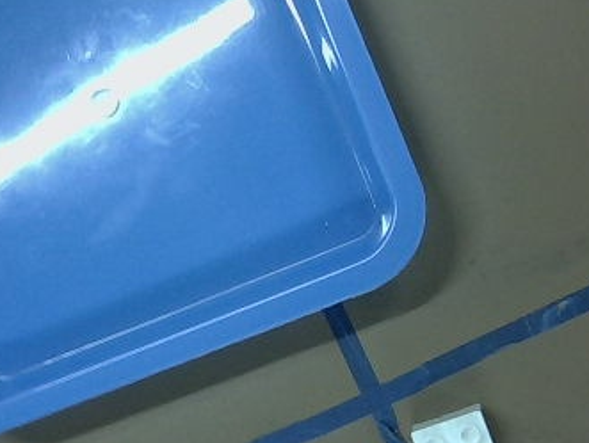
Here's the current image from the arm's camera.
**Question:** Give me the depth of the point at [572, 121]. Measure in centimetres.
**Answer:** About 37.2cm from the camera.

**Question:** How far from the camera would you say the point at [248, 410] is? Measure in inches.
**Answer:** Close to 15.5in.

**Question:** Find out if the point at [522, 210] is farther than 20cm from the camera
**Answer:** Yes

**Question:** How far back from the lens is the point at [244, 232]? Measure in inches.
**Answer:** The point at [244, 232] sits about 15.8in away.

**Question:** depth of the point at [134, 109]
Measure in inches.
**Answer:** About 16.5in from the camera.

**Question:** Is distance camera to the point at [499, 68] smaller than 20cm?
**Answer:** No

